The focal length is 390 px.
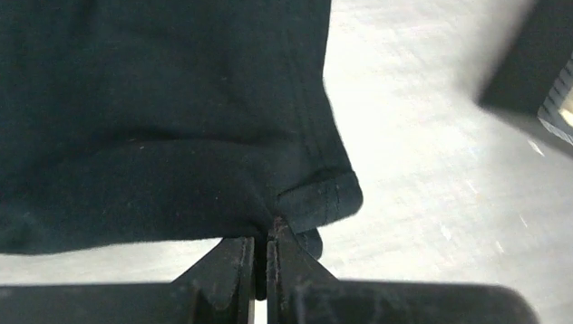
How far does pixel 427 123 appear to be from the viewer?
0.730 ft

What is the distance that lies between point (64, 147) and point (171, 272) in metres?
0.084

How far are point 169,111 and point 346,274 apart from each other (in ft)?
0.475

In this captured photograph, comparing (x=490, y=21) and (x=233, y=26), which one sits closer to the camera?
(x=233, y=26)

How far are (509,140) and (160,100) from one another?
0.205 metres

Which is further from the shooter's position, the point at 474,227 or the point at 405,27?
the point at 474,227

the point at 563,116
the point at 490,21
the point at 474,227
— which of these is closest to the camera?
the point at 563,116

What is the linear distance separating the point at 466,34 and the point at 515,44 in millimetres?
27

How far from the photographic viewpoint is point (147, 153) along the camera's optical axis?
0.558ft

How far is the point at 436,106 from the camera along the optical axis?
0.221 meters

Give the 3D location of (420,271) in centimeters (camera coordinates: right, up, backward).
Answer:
(8.7, -7.2, -25.9)

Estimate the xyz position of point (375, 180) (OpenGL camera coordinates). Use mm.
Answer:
(50, -11, -225)

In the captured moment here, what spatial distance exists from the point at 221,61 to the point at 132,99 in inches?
1.67

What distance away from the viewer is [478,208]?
0.256 metres

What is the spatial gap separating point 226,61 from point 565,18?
0.534ft

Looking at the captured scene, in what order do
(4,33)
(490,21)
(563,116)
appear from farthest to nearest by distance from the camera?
(490,21) > (563,116) > (4,33)

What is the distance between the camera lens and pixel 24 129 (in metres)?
0.161

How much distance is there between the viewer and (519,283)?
0.294m

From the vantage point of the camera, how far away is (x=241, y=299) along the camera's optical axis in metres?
0.072

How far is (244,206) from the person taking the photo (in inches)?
6.95

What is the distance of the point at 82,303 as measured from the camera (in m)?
0.032

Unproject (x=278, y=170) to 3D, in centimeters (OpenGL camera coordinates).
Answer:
(-0.4, -0.4, -18.8)
